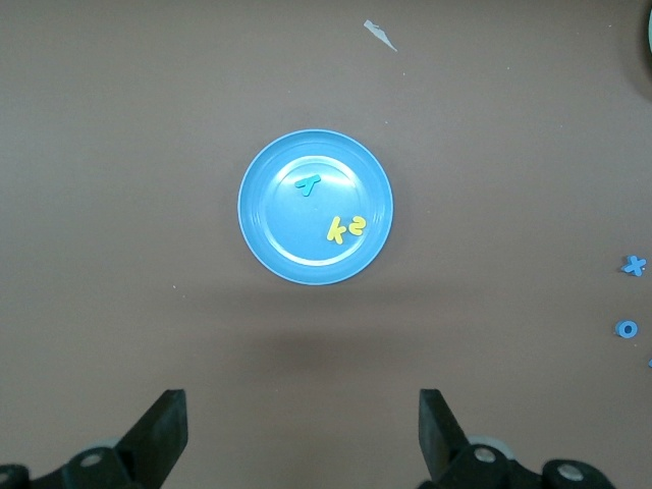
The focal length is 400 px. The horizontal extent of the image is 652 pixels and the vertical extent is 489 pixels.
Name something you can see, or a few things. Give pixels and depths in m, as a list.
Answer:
- blue plate [295,246]: 0.526 m

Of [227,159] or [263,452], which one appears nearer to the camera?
[227,159]

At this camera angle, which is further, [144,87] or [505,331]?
[505,331]

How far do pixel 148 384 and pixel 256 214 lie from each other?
0.949ft

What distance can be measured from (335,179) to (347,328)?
20.3 centimetres

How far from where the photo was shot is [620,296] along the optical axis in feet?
1.77

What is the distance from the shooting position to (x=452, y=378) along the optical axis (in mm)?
553

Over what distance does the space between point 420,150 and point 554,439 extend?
17.95 inches

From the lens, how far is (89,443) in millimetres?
565

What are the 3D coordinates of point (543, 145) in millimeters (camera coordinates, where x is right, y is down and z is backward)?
(284, -137, -519)

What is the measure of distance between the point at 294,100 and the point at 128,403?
48.1 centimetres

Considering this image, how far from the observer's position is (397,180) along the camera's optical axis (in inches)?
20.62

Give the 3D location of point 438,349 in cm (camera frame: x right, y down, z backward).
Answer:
(15.2, 14.1, -54.9)

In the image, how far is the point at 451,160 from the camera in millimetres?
521

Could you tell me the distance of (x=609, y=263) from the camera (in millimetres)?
536

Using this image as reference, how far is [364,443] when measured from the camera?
22.21 inches

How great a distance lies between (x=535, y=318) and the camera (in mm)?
544
